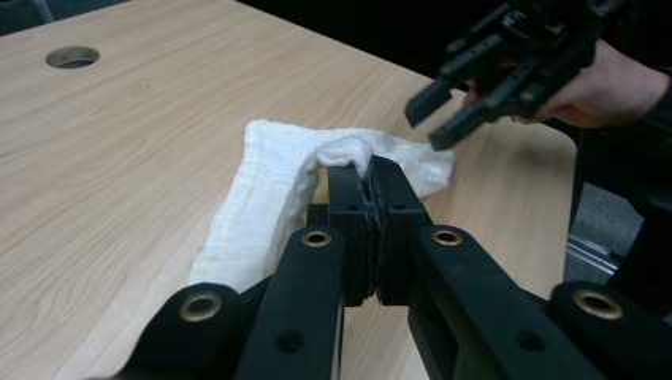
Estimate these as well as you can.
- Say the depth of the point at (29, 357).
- 18.3 cm
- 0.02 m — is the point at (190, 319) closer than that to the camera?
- No
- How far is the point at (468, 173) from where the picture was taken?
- 33.1 cm
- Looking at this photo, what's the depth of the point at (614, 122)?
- 28.1 cm
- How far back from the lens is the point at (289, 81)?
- 39.5 cm
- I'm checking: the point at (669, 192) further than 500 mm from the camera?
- No
